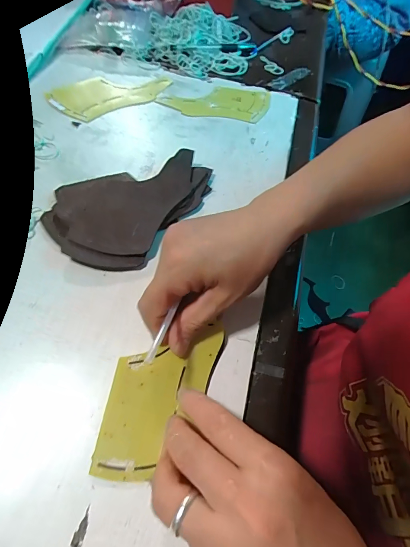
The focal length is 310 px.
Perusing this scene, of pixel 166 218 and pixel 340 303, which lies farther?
pixel 340 303

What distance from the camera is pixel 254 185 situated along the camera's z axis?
1.146 ft

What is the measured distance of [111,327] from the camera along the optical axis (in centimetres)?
26.5

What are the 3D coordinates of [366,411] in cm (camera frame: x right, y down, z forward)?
(13.1, 11.1, 25.4)

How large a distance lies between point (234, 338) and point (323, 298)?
1008 millimetres

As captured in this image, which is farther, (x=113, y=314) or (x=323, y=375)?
(x=323, y=375)

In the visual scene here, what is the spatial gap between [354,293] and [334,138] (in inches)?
28.87

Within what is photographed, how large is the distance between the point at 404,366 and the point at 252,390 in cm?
11.0

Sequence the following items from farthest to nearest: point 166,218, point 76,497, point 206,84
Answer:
1. point 206,84
2. point 166,218
3. point 76,497

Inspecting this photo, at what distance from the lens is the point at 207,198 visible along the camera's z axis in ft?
1.09

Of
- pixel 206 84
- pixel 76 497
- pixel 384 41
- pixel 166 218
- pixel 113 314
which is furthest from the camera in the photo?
pixel 384 41

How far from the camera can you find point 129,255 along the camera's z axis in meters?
0.28

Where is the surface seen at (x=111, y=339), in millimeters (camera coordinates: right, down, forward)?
(-77, 54, 259)

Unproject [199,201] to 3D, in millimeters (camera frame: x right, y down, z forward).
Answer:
(-6, -75, 324)

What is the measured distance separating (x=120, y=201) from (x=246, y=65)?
338 millimetres

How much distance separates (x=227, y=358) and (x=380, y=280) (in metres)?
1.11

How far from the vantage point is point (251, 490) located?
15.2 cm

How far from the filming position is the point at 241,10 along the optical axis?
0.64m

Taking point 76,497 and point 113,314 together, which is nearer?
point 76,497

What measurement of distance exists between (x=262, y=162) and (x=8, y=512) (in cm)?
37.9

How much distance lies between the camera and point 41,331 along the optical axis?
0.839 feet

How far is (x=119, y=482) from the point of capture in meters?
0.21

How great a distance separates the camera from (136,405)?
22.6 centimetres
